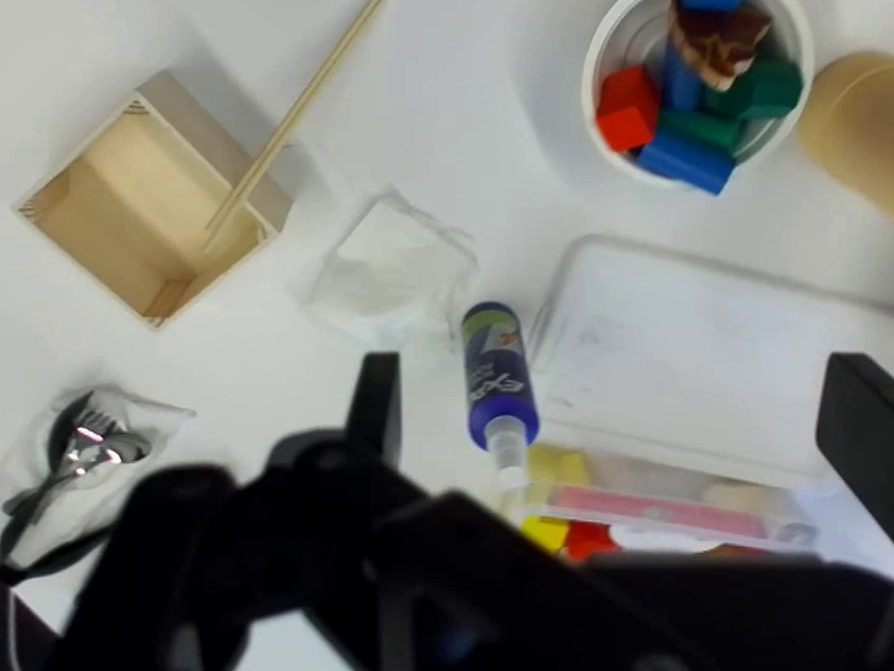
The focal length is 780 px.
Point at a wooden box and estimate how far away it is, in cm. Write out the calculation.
Pixel: (133, 198)
Edge pixels: (93, 274), (231, 137)
Size in the image = sqrt((231 - 93)^2 + (274 - 137)^2) = 194 px
True size: about 14.6 cm
Distance from the camera = focal length * true size / size in the image = 780 * 14.6 / 194 = 58.7 cm
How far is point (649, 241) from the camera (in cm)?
62.2
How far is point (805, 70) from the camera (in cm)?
52.8
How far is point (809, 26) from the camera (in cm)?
52.0
